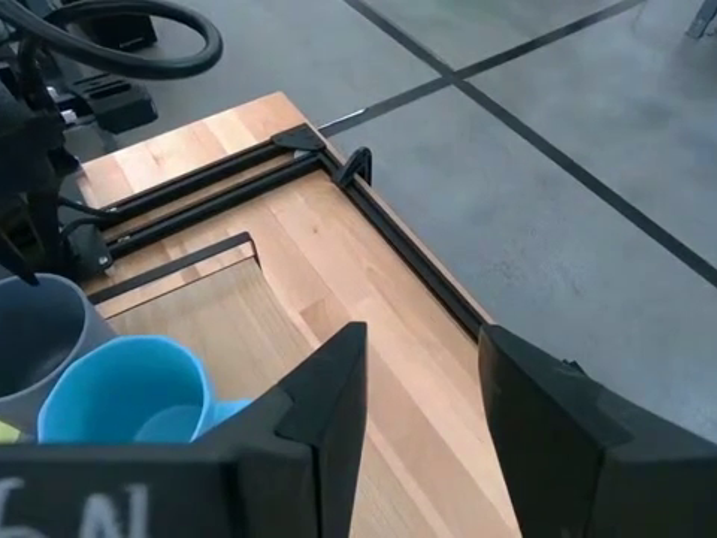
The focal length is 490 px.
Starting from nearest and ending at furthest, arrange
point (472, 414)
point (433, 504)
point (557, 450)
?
point (557, 450)
point (433, 504)
point (472, 414)

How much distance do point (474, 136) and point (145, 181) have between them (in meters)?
1.69

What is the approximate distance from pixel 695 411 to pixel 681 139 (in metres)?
1.34

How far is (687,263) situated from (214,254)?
186.7 cm

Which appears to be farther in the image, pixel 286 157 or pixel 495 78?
pixel 495 78

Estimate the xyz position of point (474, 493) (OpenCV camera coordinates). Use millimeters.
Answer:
(112, 216, 460)

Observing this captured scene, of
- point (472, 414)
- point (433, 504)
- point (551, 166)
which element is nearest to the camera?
point (433, 504)

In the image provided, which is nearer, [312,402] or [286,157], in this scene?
[312,402]

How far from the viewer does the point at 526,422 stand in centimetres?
8.0

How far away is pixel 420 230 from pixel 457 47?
1.30m

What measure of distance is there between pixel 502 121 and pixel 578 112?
15.43 inches

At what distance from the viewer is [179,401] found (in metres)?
0.33

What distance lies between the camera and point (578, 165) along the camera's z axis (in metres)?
2.01

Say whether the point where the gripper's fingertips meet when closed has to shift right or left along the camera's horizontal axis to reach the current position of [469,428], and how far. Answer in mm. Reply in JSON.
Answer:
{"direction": "right", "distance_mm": 100}

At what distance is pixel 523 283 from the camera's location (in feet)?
5.44

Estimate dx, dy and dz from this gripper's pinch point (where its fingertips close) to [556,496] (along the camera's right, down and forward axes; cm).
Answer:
(1.4, 1.6, -3.8)

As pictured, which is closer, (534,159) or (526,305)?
(526,305)

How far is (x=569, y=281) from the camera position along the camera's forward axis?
1.66 m

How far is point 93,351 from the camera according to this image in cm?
28.2

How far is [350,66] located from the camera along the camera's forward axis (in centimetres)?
239.2

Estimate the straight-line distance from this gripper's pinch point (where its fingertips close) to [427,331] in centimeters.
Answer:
45.9

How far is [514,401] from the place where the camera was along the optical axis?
8.5 cm

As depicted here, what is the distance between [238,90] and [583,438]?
244.2 centimetres

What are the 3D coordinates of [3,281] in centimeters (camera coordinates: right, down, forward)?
(-22.3, 0.8, 31.3)

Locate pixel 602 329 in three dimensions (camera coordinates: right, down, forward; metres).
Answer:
(0.806, 0.199, 1.555)

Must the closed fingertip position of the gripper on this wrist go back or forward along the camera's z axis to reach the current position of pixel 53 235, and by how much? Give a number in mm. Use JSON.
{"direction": "forward", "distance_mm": 185}

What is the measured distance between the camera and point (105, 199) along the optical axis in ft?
2.20
